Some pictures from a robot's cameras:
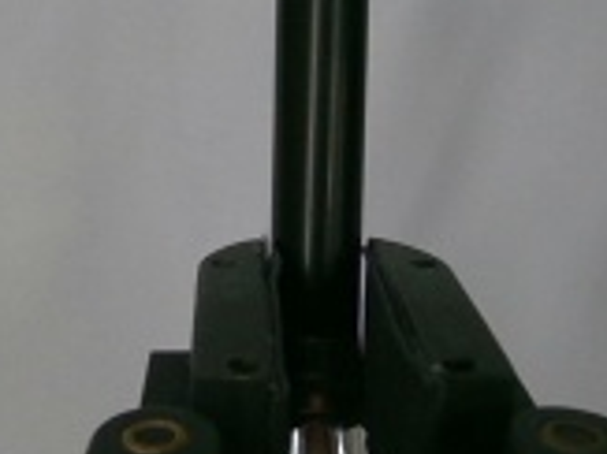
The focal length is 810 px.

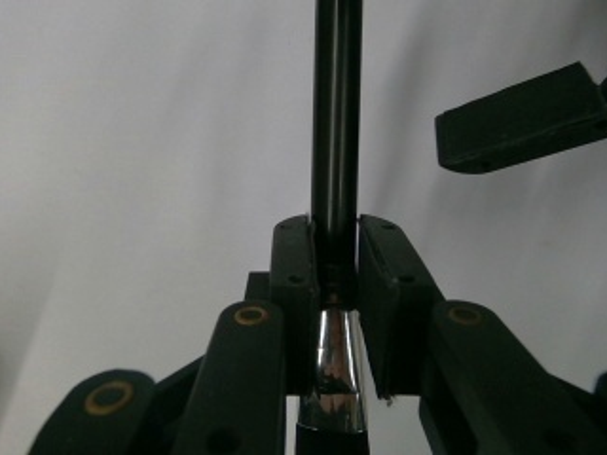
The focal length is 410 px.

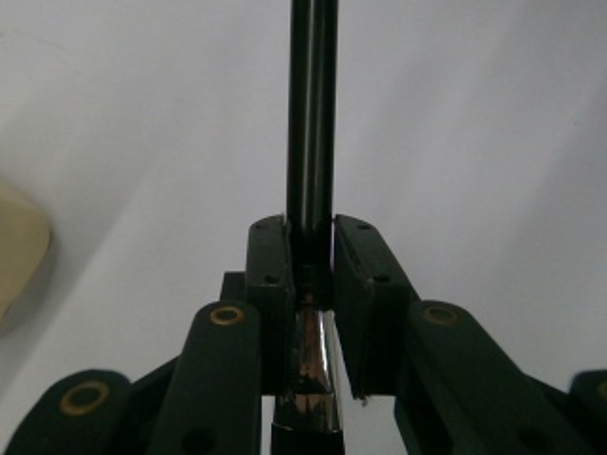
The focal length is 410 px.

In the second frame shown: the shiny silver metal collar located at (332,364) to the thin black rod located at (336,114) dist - 2 inches
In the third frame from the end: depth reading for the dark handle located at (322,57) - 3 inches
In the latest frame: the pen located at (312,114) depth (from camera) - 3 inches
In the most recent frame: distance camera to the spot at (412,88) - 8 inches
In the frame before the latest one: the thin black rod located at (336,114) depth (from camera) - 3 inches
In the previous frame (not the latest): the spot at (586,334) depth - 7 inches
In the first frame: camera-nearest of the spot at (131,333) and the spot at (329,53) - the spot at (329,53)
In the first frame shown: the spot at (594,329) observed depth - 7 inches
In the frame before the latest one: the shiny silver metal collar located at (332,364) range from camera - 3 inches
